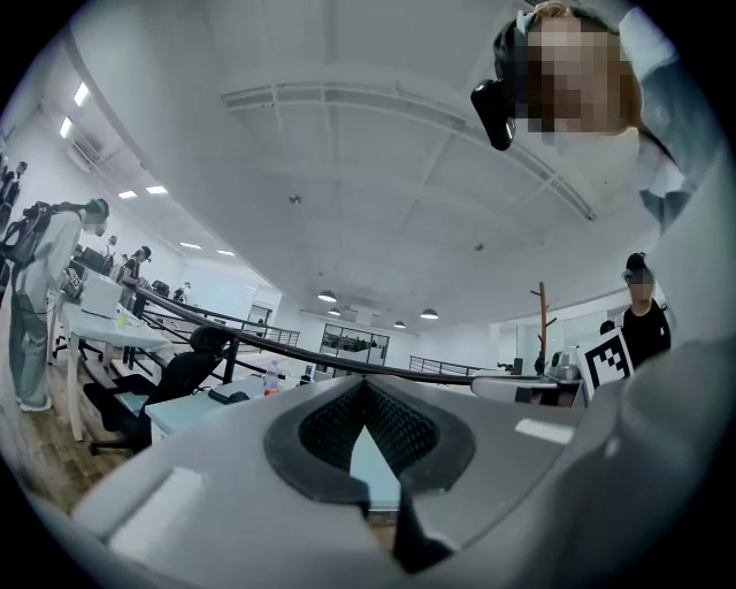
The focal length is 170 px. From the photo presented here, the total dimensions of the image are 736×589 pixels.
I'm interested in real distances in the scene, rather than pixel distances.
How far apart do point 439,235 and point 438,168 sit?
1.646 metres

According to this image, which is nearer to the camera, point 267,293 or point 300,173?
point 300,173

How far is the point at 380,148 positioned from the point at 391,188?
75.9cm

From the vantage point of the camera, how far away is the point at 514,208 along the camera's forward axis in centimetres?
231.2

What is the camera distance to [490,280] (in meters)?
4.482

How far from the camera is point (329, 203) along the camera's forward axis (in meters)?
3.396

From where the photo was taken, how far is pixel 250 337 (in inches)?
46.55

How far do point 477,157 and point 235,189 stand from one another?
3.690m

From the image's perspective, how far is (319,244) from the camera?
4.848 m

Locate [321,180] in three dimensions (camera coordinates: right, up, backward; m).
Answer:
(-0.785, 2.051, -2.836)

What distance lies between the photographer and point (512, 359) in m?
4.367

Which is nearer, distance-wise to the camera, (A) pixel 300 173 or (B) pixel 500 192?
(B) pixel 500 192

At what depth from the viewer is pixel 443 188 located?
2.501 metres

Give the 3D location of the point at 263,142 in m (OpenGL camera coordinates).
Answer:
(-1.608, 2.398, -2.033)

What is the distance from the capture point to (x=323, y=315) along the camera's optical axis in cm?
786.8

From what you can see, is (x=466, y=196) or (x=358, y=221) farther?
(x=358, y=221)

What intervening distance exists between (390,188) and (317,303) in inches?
235.51
